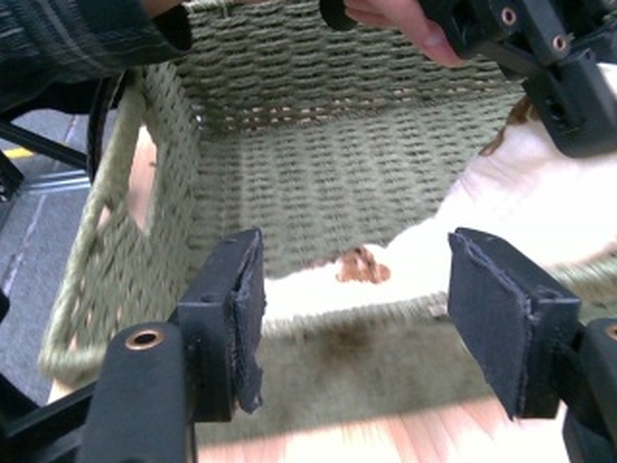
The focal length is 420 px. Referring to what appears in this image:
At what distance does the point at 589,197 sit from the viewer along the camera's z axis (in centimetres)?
15.7

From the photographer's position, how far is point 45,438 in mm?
64

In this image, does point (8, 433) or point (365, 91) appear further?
point (365, 91)

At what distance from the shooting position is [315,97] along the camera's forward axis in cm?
36.8

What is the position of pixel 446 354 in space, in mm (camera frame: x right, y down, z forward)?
(57, 50, 171)

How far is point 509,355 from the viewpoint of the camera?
7.6 centimetres

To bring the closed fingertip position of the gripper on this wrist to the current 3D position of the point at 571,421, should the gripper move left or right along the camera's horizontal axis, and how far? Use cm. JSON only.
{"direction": "right", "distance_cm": 3.0}

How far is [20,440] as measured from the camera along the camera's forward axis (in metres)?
0.062

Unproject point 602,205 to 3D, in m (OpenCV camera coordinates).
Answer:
(0.110, -0.010, 0.153)

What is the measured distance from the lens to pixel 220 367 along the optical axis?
2.87 inches

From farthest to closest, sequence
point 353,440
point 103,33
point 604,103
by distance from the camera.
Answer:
point 353,440 → point 103,33 → point 604,103

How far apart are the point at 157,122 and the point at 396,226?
7.06 inches

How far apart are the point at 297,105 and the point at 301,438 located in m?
0.267

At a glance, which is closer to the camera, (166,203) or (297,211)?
(166,203)

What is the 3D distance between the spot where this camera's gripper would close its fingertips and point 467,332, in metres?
0.034

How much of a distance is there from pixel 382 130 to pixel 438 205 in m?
0.098

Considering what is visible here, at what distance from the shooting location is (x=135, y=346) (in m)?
0.067

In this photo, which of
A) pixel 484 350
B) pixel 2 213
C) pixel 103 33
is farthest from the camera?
pixel 2 213

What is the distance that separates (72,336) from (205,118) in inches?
10.07

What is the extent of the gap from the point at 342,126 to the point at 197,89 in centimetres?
12.8

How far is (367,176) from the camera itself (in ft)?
1.109

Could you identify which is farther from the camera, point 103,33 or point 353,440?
point 353,440

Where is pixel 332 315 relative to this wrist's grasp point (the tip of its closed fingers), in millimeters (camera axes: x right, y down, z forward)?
(-4, 22, 32)

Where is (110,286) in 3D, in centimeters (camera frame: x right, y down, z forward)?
(-8.8, 2.4, 18.9)

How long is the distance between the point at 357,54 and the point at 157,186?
7.74 inches

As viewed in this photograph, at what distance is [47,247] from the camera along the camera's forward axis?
47.29 inches

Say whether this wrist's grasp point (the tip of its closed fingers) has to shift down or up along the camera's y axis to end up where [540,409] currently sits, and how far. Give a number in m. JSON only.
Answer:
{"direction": "down", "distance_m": 0.026}
